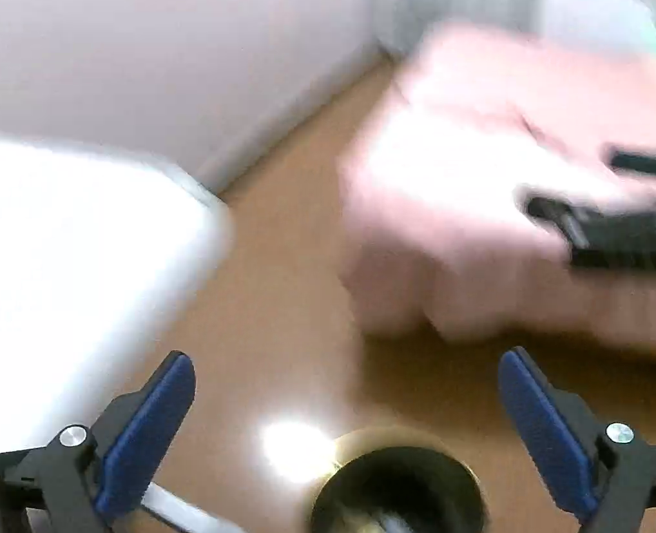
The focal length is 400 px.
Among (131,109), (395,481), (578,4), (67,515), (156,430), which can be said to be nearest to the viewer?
(67,515)

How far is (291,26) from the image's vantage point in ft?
4.197

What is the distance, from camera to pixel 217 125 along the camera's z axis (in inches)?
43.48

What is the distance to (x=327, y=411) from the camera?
30.70 inches

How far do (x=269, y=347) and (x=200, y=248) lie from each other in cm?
74.0

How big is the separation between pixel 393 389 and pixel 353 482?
27.1 centimetres

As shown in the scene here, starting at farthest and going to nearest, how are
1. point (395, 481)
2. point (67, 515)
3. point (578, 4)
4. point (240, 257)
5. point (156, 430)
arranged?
point (578, 4) → point (240, 257) → point (395, 481) → point (156, 430) → point (67, 515)

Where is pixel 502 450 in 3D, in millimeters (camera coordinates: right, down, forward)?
(352, 381, 684)

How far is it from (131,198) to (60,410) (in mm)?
128

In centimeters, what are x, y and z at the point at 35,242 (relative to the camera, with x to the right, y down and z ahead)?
(-16.2, -1.1, 17.3)

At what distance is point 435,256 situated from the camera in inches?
23.79

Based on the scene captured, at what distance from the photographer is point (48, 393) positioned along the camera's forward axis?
0.113 m

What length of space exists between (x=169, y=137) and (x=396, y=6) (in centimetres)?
208.9

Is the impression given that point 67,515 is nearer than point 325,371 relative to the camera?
Yes

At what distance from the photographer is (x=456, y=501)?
1.717 feet

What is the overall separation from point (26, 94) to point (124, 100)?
262 mm

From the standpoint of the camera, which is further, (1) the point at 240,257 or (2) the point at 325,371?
(1) the point at 240,257

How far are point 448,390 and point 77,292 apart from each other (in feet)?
2.589

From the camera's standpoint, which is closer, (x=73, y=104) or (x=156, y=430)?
(x=156, y=430)

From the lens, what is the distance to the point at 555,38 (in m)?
1.884

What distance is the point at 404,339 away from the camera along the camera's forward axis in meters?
0.893

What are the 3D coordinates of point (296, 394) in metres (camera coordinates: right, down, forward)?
(-0.069, 0.275, 0.809)

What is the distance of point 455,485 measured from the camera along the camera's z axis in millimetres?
516
